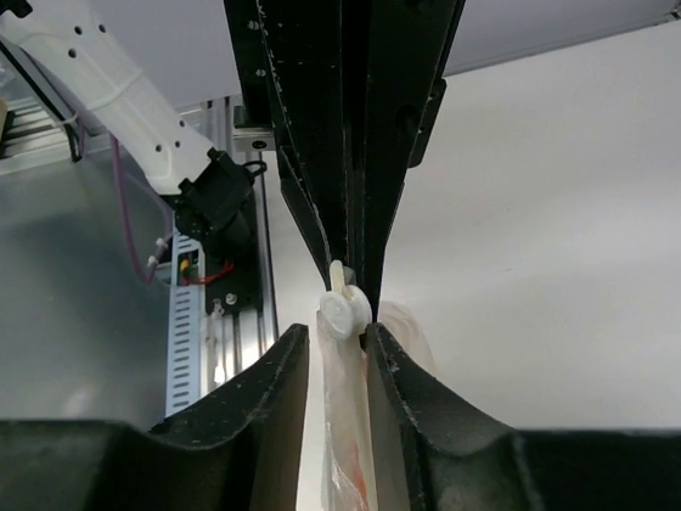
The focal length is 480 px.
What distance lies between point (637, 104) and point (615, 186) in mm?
154

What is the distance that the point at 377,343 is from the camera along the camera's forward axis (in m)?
0.124

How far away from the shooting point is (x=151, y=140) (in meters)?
0.454

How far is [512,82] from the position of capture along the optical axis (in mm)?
708

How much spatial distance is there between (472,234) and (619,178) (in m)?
0.198

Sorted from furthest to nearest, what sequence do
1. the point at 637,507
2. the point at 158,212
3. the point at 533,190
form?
the point at 158,212
the point at 533,190
the point at 637,507

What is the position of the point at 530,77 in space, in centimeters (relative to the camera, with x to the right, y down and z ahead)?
(28.3, -26.4, 70.6)

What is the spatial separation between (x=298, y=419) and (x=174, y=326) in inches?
19.61

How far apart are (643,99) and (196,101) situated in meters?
0.679

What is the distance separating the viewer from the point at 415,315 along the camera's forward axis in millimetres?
532

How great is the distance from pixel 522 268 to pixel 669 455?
0.539 m

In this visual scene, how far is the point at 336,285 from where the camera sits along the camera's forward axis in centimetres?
15.5

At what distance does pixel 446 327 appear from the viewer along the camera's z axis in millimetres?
517

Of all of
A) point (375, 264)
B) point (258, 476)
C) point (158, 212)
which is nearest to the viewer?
point (258, 476)

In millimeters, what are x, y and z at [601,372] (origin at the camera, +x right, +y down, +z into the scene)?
(259, 116, 461)

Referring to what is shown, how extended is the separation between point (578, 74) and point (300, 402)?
73.4 centimetres

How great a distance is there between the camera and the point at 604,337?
1.574 feet

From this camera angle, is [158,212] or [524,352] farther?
[158,212]

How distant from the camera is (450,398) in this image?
89 mm

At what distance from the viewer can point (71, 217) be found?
0.712 meters

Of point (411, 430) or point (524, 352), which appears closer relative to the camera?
point (411, 430)

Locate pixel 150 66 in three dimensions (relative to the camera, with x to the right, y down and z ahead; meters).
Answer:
(-0.293, -0.291, 0.741)

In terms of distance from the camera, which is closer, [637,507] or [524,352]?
[637,507]
